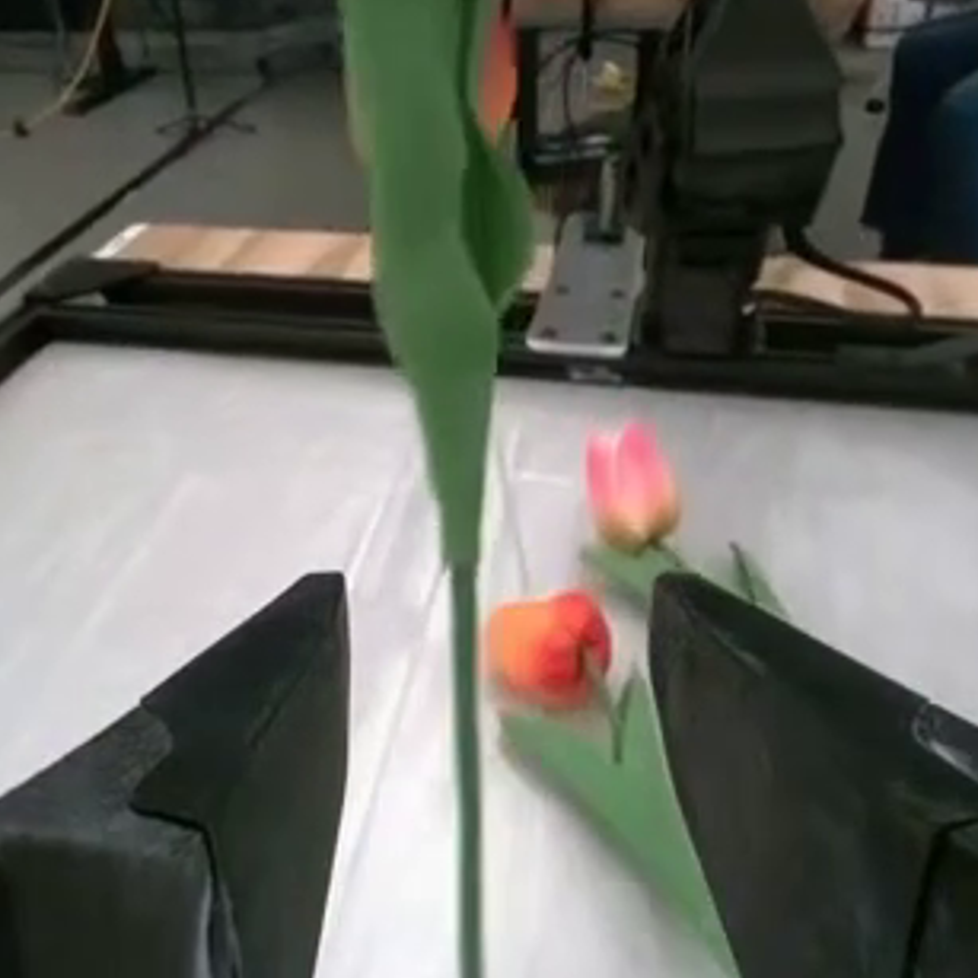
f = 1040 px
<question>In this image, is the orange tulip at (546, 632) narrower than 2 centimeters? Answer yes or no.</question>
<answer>no</answer>
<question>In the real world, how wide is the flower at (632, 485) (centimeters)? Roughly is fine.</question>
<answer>Around 3 centimeters across.</answer>
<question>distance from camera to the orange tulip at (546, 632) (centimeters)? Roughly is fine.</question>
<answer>33 centimeters or so.</answer>
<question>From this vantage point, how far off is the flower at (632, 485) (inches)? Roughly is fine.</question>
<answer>Roughly 16 inches from the viewpoint.</answer>
